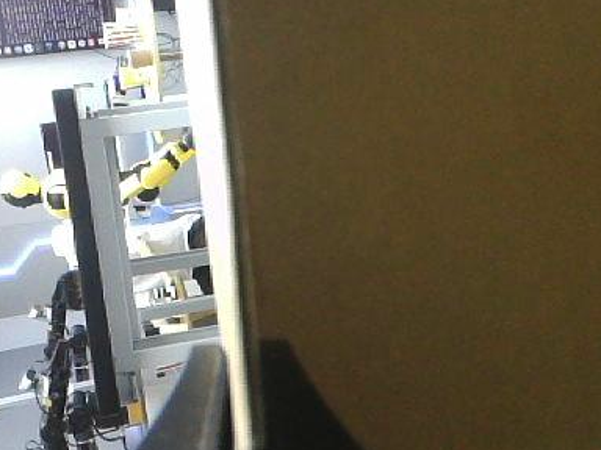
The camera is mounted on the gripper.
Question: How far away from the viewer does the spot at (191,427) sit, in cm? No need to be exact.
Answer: 9 cm

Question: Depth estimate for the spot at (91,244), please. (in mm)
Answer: 2056 mm

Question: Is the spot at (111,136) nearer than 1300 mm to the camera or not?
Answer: no

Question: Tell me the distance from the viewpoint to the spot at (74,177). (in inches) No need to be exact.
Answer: 79 in

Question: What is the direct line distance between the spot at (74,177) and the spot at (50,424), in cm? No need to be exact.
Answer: 79 cm

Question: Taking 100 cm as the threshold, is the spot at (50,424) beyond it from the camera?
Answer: yes

